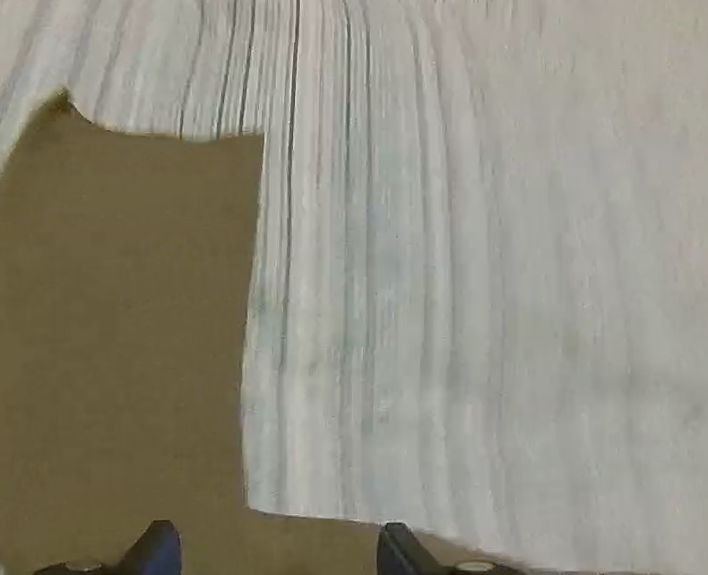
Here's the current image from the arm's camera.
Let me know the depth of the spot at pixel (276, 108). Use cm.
About 29.5 cm.
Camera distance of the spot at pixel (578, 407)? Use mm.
Approximately 282 mm.
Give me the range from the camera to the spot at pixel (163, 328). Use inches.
It's 9.0 in away.
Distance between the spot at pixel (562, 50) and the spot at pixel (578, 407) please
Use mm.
approx 239 mm
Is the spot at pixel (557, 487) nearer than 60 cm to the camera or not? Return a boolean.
true
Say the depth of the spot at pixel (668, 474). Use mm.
Somewhere near 285 mm.
